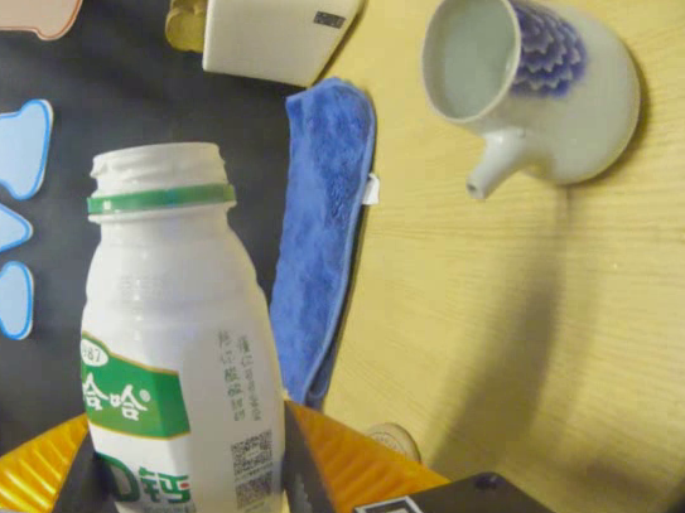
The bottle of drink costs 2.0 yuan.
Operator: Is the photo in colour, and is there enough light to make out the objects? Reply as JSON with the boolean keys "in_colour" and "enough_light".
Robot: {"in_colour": true, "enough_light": true}
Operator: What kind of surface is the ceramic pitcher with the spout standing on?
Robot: It is standing on a light, wood-grain tabletop.
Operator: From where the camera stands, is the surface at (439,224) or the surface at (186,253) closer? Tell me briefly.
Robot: I'd say the surface at (186,253).
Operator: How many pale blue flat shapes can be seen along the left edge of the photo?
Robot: Three shapes
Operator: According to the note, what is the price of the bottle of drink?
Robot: 2.0 yuan
